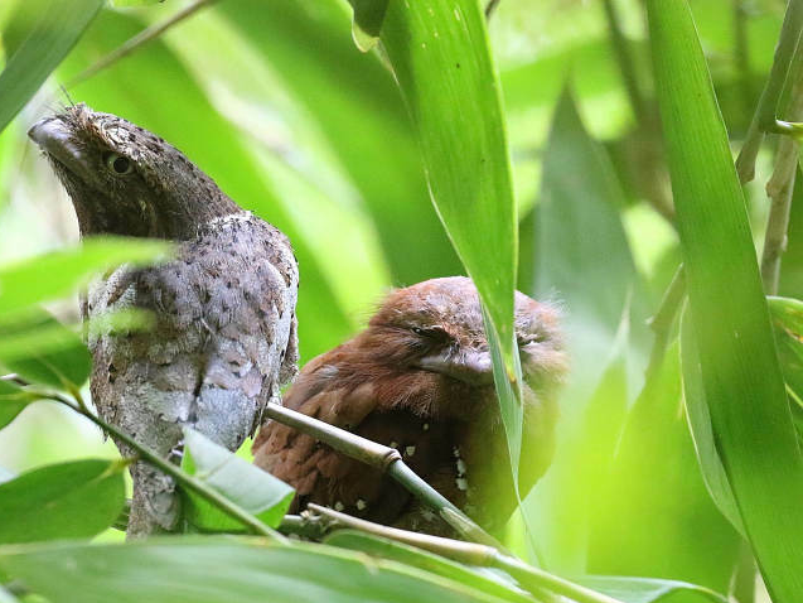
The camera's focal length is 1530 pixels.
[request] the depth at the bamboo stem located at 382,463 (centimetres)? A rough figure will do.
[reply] 61 cm
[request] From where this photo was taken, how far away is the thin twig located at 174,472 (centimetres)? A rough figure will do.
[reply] 51 cm
